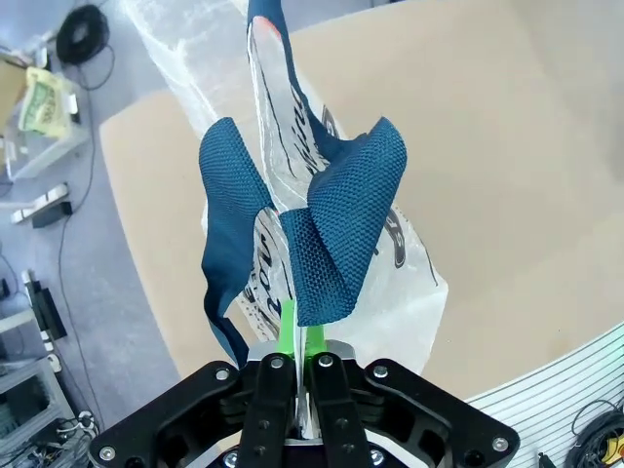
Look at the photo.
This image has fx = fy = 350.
Along the camera's viewing axis, the point at (106, 331) is 150.1 cm out.
From where the picture was taken, the shopping bag @ (292, 224) is about 10.9 cm away.
The image puts the point at (211, 371) at a depth of 10.3 cm.
